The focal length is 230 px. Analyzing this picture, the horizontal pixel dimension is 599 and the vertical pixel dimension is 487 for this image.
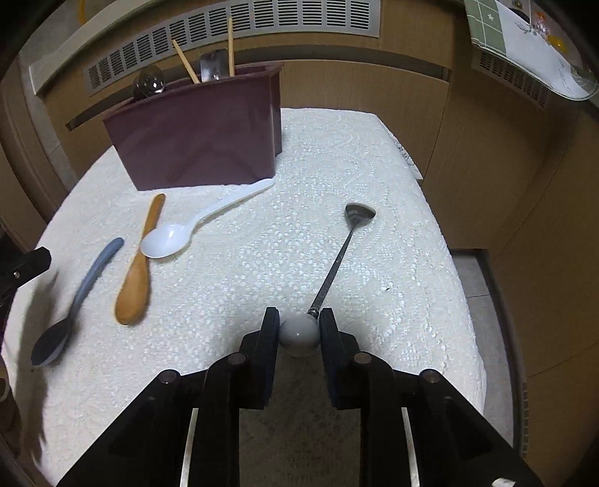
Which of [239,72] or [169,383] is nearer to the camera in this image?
[169,383]

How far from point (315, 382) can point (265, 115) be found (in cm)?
19.1

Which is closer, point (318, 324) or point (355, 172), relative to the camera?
point (318, 324)

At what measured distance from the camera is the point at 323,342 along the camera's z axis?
99 mm

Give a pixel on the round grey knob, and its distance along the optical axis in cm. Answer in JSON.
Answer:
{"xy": [300, 335], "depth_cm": 11.3}

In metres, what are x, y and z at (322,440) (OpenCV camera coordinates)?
(0.012, 0.095, 0.089)

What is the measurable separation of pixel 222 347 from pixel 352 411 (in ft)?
0.269

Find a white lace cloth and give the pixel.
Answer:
(262, 210)

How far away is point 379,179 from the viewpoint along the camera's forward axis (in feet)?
0.697

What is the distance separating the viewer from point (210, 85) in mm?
130

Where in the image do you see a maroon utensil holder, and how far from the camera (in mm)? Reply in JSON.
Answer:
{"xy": [195, 142], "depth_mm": 174}

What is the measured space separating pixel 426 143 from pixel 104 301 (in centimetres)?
56.1

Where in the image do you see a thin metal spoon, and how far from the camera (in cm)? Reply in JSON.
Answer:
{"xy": [337, 259], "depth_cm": 15.7}

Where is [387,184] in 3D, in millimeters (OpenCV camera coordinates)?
(87, -68, 207)

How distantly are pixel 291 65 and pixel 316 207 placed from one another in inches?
11.55

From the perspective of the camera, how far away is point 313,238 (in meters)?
0.169

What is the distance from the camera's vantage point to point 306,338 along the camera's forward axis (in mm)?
113

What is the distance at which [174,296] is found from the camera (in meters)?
0.142

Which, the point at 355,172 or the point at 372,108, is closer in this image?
the point at 355,172

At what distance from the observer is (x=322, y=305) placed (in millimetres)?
137

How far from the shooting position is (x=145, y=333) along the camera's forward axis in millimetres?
125
